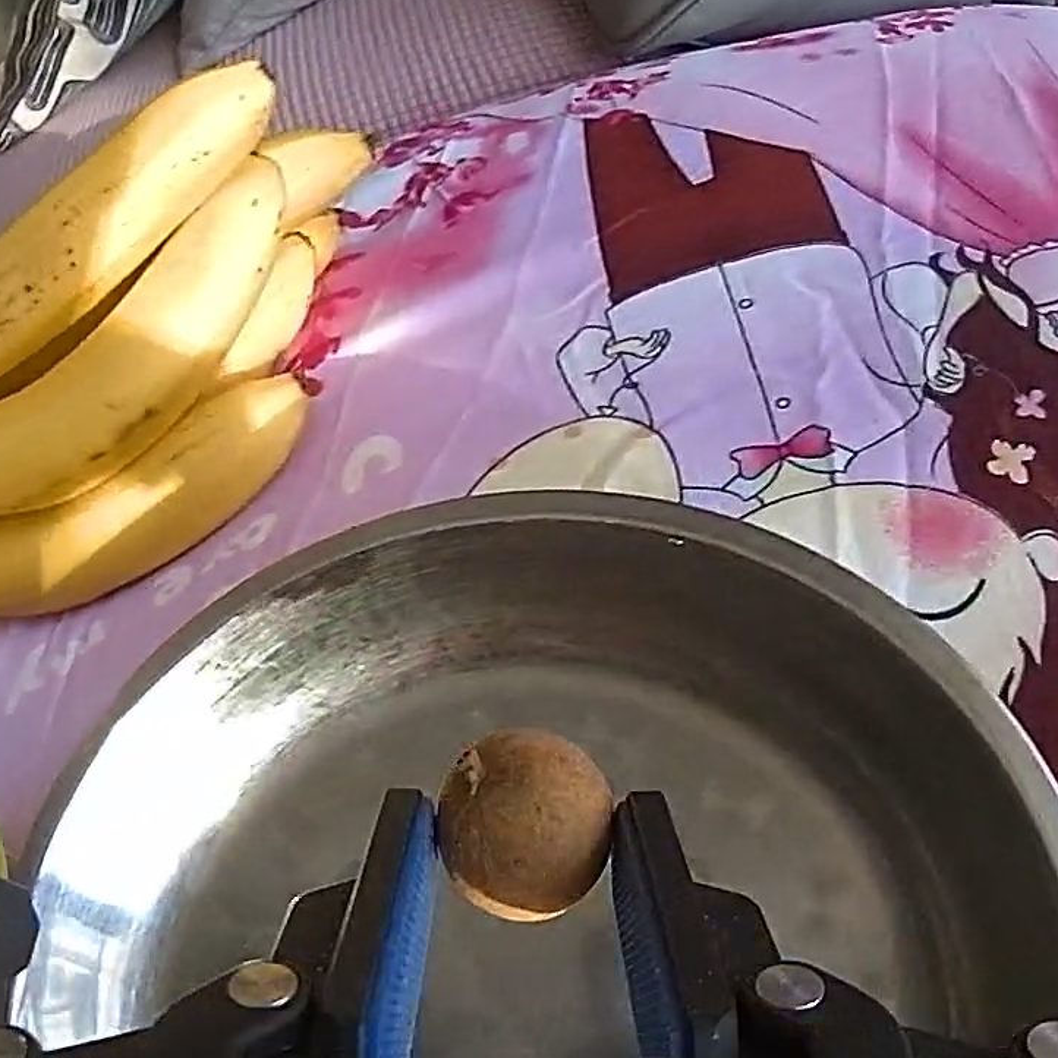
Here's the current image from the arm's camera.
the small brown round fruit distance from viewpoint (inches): 4.4
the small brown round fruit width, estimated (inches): 0.9
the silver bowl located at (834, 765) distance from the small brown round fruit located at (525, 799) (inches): 3.6
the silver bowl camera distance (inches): 6.9
